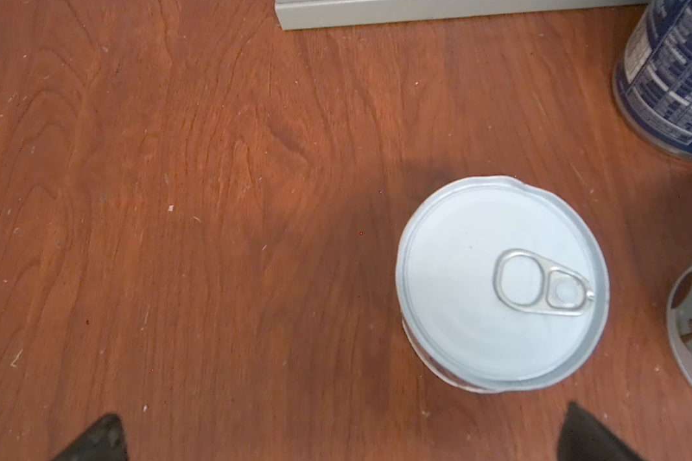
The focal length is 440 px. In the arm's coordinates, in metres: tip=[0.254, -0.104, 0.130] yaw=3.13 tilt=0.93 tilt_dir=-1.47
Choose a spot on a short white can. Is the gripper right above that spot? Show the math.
Short white can: at (500, 282)
Spot straight below the gripper: (377, 423)
Gap right in the picture ≈ 0.051 m
Gap up in the picture ≈ 0.045 m
Picture right, in the arm's axes = (cos(yaw), sin(yaw)) = (cos(3.13), sin(3.13)) = (-1.000, 0.012)
Picture up, in the arm's axes = (-sin(yaw), cos(yaw)) = (-0.012, -1.000)
Move = gap right · picture right + gap up · picture up = 0.051 · (-1.000, 0.012) + 0.045 · (-0.012, -1.000) = (-0.052, -0.044) m
Target = tip + move = (0.254, -0.104) + (-0.052, -0.044) = (0.202, -0.148) m
Distance to move = √((-0.052)² + (-0.044)²) = 0.068 m
Lined up (within 0.02 m)? 0.068 ≥ 0.02, so no
